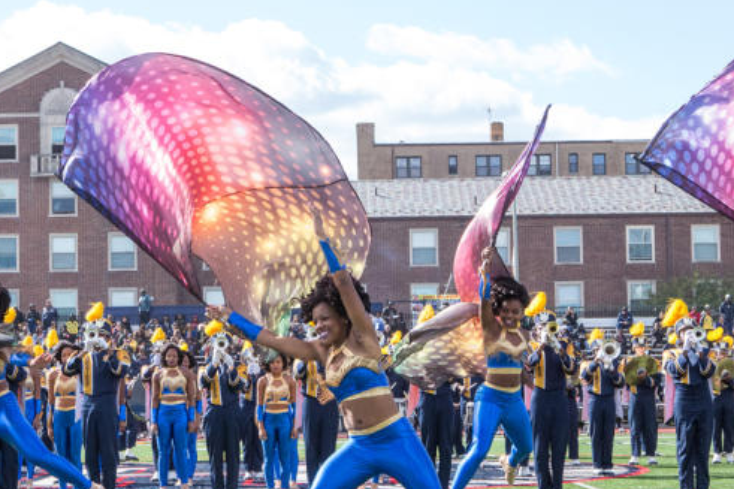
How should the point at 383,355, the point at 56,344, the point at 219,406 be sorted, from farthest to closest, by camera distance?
the point at 56,344
the point at 219,406
the point at 383,355

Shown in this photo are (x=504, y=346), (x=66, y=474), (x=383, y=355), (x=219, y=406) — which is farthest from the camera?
(x=219, y=406)

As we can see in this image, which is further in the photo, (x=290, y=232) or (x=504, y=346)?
(x=504, y=346)

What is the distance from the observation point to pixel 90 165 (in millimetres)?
6504

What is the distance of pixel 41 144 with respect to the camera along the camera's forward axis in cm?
4422

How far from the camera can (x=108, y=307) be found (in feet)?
143

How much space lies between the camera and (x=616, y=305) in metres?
47.2

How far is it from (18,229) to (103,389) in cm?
3369

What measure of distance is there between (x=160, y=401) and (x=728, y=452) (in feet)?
26.7

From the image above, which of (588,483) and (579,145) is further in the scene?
(579,145)

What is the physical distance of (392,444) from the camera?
586 centimetres

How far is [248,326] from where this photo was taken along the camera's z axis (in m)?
6.08

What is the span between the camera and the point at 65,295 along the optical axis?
4438 cm

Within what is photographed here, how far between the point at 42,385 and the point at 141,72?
384 inches

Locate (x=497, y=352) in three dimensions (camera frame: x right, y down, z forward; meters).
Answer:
(0.98, 0.82, 9.49)

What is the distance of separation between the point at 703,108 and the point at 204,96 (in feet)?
11.2

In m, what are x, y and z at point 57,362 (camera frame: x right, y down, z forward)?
(-3.48, 1.33, 13.87)

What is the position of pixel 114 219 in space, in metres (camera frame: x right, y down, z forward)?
(-1.32, -0.13, 6.49)

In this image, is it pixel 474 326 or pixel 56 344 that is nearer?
pixel 474 326

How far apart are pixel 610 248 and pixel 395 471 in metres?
42.8

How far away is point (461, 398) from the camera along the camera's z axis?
21978 mm

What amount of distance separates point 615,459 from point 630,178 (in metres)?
33.9

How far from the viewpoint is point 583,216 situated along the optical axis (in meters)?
47.9
